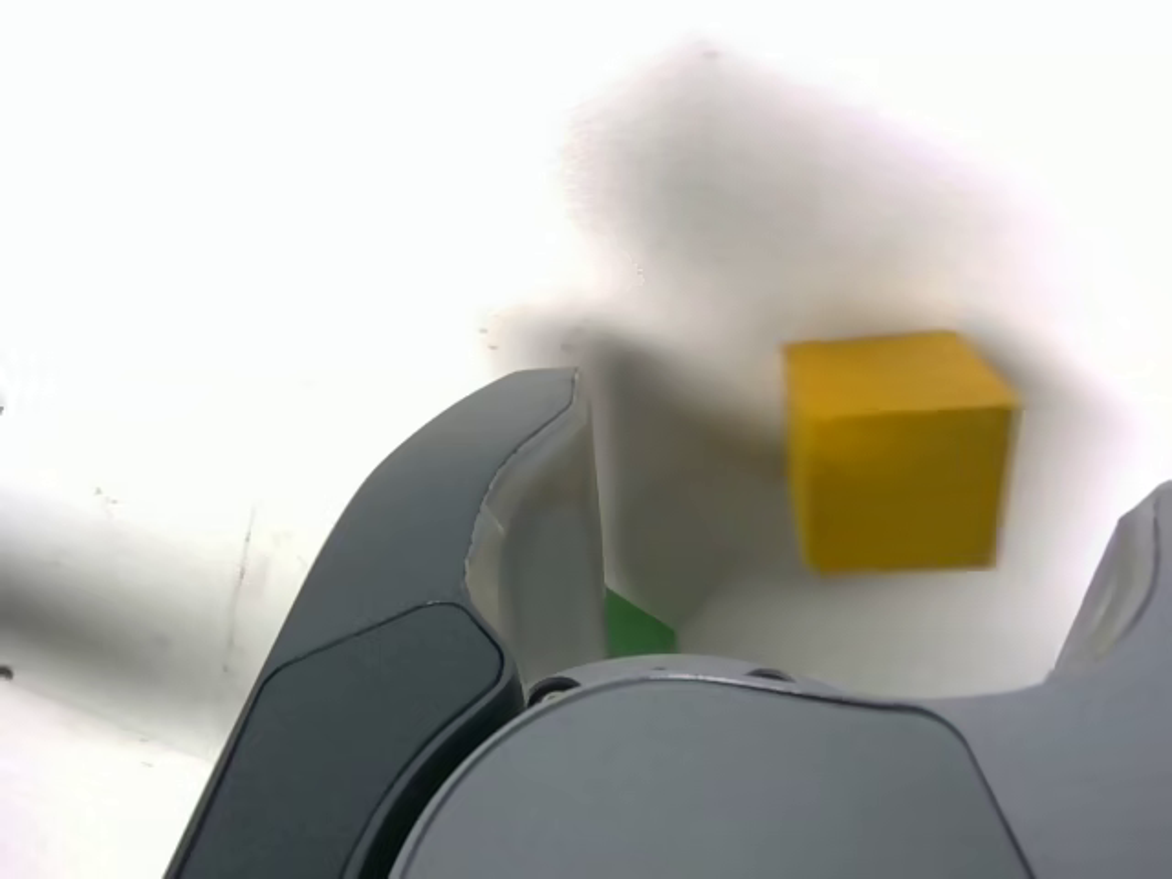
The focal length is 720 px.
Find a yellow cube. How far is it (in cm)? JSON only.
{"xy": [901, 420], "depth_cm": 14.0}
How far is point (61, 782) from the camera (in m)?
0.325
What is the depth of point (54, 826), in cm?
34.5
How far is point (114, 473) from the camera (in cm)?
22.8
